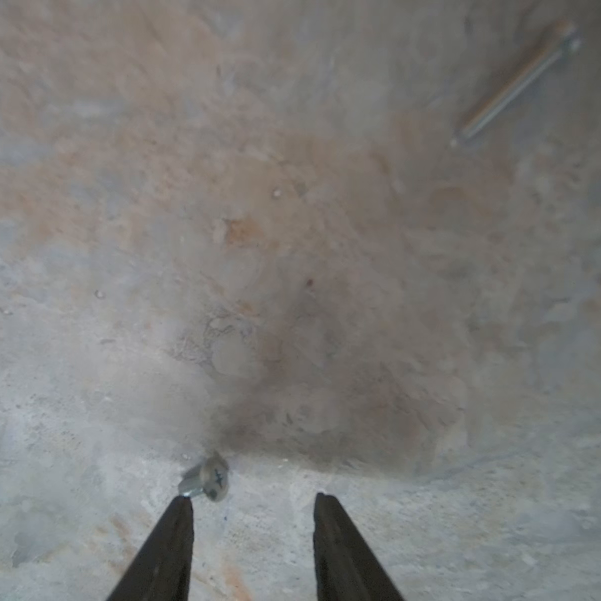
Operator: The cross-headed screw @ (211, 478), left of the hand or right of it?
Options: left | right
Robot: left
